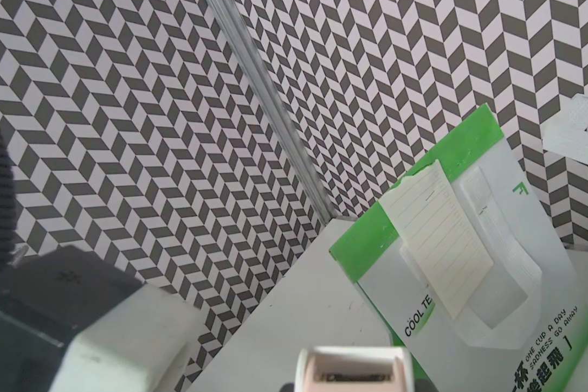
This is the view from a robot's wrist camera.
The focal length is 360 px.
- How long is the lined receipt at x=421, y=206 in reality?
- 0.109 meters
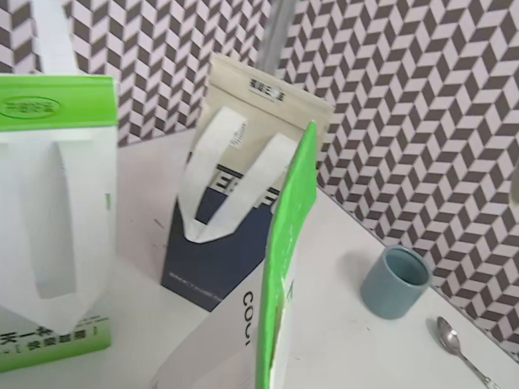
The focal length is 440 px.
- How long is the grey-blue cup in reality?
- 0.100 meters
